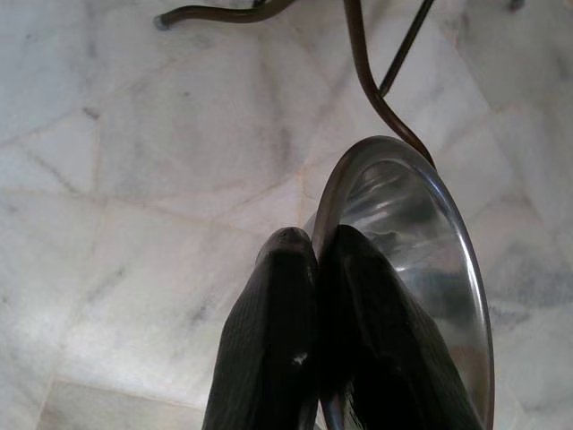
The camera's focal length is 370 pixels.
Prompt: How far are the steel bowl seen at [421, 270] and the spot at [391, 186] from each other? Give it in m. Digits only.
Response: 0.05

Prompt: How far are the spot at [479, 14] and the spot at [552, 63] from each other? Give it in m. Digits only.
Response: 0.21

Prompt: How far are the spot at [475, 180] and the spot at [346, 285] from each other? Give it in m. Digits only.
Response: 0.84

